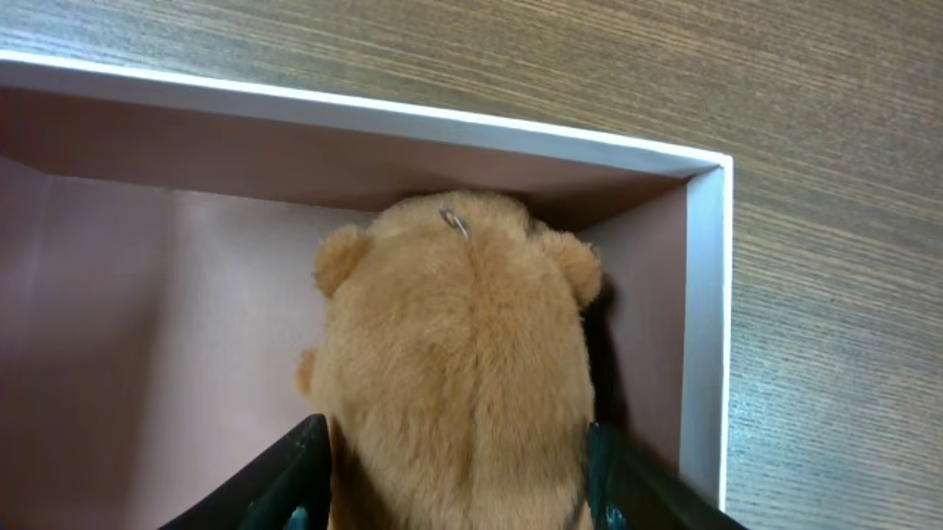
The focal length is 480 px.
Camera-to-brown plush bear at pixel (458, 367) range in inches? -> 3.6 in
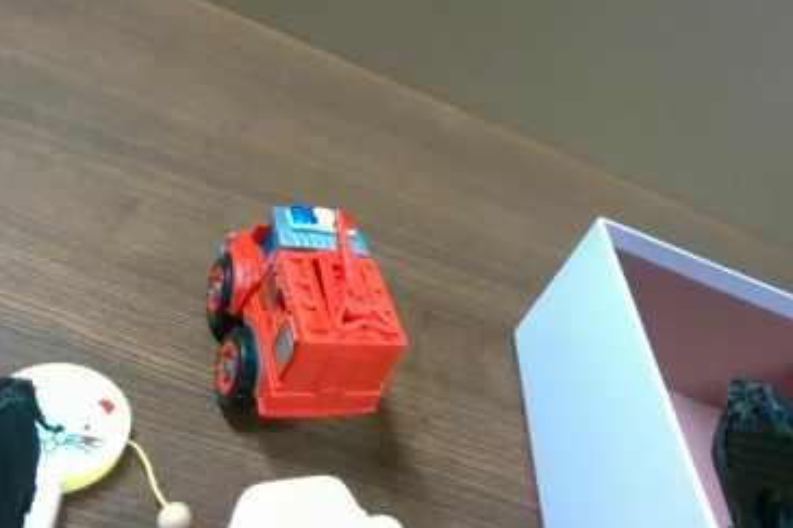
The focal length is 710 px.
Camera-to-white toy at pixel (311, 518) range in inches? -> 8.7 in
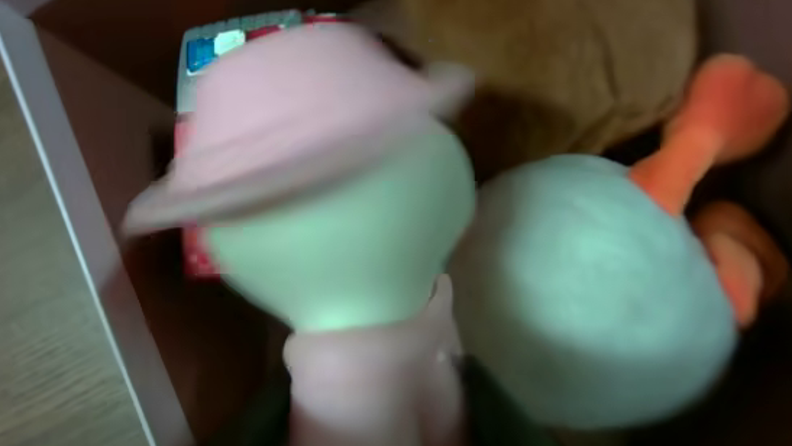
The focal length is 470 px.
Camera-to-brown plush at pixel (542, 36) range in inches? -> 4.6 in
